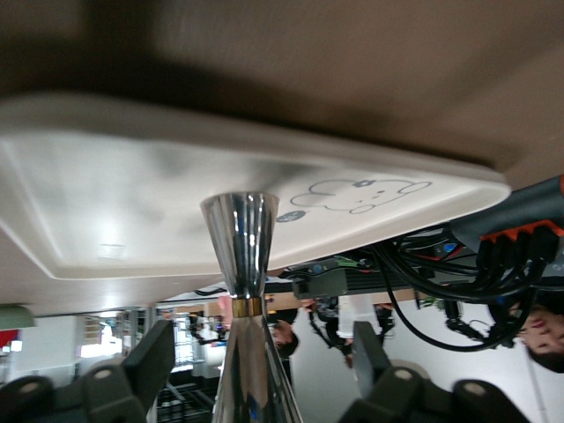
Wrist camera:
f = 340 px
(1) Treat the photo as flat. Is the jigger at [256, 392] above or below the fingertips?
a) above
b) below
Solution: b
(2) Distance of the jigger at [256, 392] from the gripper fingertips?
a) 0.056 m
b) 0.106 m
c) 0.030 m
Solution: c
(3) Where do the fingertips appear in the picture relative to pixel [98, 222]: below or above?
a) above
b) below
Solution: b
